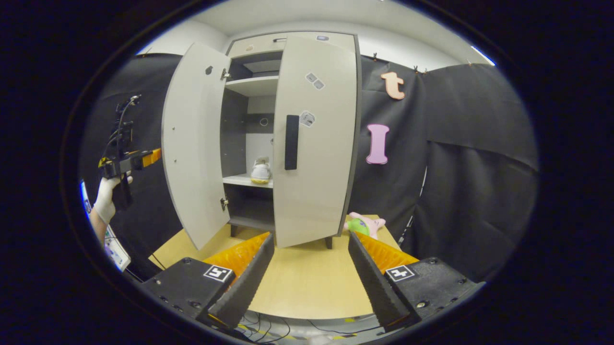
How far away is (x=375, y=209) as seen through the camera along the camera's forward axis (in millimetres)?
1100

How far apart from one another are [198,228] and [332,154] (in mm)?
514

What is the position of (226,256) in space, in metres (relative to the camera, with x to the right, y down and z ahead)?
(-0.063, 0.070, 0.089)

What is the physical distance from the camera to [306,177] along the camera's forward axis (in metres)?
0.434

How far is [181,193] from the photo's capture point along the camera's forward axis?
31.9 centimetres

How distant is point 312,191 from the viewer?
45.7cm

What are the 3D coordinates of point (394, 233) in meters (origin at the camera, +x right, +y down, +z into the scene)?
(0.787, 0.590, 1.150)

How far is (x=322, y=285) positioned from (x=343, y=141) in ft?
1.845

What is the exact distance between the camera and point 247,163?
786mm

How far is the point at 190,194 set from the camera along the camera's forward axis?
1.185ft

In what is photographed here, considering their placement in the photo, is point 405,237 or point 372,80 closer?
point 372,80

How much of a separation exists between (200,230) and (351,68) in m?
0.790

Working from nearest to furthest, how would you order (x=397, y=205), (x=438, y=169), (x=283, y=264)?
(x=283, y=264) < (x=438, y=169) < (x=397, y=205)

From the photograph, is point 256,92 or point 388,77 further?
point 388,77

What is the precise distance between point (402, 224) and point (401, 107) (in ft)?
3.646

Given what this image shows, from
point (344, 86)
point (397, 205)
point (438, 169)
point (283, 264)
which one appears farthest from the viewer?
point (397, 205)

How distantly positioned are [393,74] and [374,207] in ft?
4.067

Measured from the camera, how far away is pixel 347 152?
456 millimetres

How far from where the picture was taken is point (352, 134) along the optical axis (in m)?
0.443

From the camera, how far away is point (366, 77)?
0.852m

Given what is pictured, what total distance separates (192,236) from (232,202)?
0.297 meters

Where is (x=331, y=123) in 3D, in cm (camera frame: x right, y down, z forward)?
(6.5, -17.2, 41.1)

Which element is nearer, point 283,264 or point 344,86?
point 344,86
